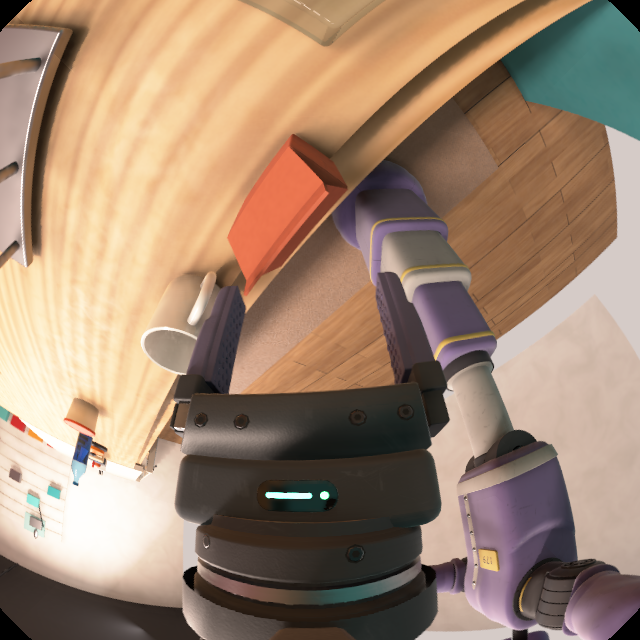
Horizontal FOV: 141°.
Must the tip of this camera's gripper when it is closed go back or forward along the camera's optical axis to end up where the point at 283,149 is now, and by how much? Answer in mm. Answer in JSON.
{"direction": "forward", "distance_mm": 19}

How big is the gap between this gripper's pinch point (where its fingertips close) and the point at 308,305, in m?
1.510

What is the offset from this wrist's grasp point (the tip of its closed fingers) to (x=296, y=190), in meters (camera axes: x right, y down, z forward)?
(-0.007, -0.055, -0.001)

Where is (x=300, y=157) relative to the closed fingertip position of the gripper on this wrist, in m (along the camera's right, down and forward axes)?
(-0.006, -0.083, 0.005)

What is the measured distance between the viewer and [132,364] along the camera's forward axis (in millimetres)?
419

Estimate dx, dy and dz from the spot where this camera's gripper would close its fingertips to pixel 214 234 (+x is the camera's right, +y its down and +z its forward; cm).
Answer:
(-10.7, -7.7, 12.3)

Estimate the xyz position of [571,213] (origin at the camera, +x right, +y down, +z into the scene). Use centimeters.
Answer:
(181.3, -76.8, 112.3)

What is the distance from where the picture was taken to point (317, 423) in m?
0.064

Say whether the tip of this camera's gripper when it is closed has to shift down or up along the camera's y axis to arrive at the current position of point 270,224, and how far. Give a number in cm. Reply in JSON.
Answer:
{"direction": "up", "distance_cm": 4.1}

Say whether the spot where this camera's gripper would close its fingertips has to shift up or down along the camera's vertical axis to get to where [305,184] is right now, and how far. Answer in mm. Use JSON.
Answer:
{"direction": "up", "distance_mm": 57}

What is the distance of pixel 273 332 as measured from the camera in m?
1.802

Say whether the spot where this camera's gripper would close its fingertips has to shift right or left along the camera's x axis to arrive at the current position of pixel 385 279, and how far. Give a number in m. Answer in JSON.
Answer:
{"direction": "right", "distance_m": 0.037}

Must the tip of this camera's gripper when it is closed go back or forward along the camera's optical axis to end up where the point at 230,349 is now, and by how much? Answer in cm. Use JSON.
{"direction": "back", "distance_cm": 2.0}

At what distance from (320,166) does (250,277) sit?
82 mm

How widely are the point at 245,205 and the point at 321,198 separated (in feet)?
0.251

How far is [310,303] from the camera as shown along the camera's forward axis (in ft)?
5.330

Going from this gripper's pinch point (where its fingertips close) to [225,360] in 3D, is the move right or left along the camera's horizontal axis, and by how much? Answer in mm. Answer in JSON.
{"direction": "left", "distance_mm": 33}

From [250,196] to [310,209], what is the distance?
0.240 feet

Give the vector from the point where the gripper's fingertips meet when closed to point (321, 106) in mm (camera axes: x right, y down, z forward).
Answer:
(7, -166, 39)

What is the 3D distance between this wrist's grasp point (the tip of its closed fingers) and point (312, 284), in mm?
1398
